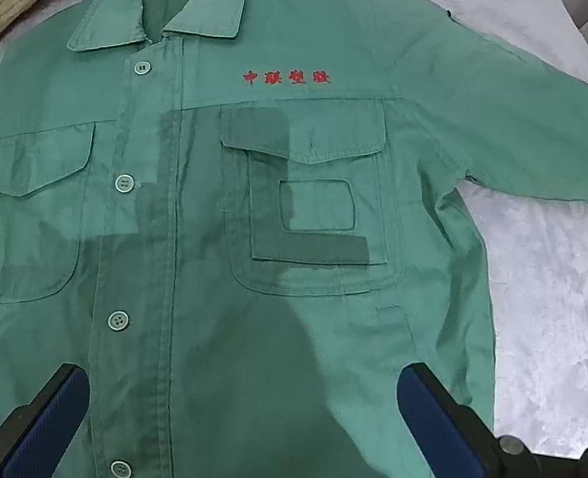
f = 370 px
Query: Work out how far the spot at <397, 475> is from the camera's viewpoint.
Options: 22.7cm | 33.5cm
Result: 22.7cm
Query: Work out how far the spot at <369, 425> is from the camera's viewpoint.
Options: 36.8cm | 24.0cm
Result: 24.0cm
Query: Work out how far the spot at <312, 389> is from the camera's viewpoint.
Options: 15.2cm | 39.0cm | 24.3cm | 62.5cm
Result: 24.3cm
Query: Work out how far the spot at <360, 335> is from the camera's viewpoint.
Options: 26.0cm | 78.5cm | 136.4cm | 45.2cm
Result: 26.0cm
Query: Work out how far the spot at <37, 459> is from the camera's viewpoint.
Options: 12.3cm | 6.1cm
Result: 6.1cm
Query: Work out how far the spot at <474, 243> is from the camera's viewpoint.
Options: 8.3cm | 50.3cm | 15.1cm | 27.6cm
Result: 27.6cm
